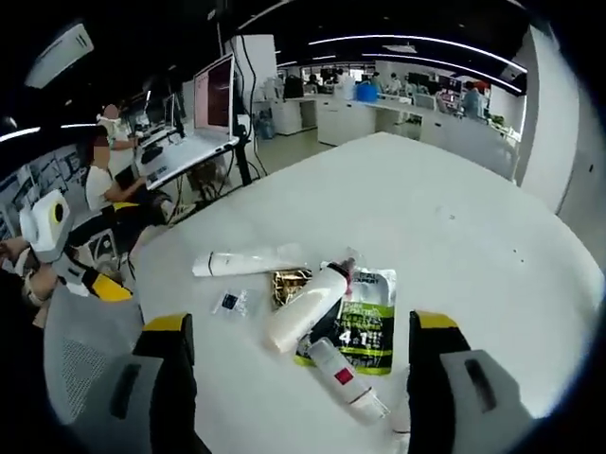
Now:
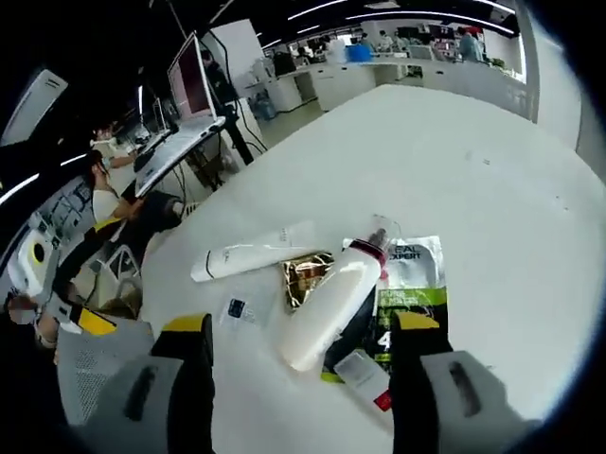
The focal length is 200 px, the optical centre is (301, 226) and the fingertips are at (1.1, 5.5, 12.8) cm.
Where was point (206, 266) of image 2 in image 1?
[209, 264]
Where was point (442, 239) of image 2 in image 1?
[398, 273]
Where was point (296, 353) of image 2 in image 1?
[279, 335]
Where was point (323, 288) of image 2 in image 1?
[302, 294]
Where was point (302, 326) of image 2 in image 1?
[284, 319]
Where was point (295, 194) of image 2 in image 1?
[288, 220]
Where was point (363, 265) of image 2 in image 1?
[334, 282]
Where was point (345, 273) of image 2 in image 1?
[320, 286]
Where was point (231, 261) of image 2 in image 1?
[231, 264]
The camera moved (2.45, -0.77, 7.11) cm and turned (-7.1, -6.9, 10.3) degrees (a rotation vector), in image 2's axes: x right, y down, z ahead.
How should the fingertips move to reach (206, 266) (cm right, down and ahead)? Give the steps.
In image 1: (209, 264)
Lens distortion: small
With the camera's turn undone = (209, 264) rotated by (7.1, 6.9, -10.3) degrees = (244, 250)
Shift in x = 244 - 206 = 38 px
Pixels from centre = 244 - 301 = -57 px
Depth = (focal length * move right - pixels from centre * move ahead) / shift = (200 * 2.45 - (-57) * 7.11) / 38 = (490 - (-405.27)) / 38 = 895.27 / 38 = 23.6 cm
Right of the camera ~ -12.3 cm
Down from the camera ~ 5.2 cm
Offset = (right, down, depth) - fingertips = (-12.3, 5.2, 23.6) - (1.1, 5.5, 12.8) = (-13.4, -0.3, 10.8) cm
Between the fingers? no
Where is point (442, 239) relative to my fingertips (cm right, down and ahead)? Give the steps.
In image 1: (398, 273)
Lens distortion: too large to triangulate
Depth by eye ~ 19.1 cm
Right of the camera ~ 16.6 cm
Down from the camera ~ 1.6 cm
Offset = (right, down, depth) - fingertips = (16.6, 1.6, 19.1) - (1.1, 5.5, 12.8) = (15.5, -3.9, 6.3) cm
Between the fingers? no
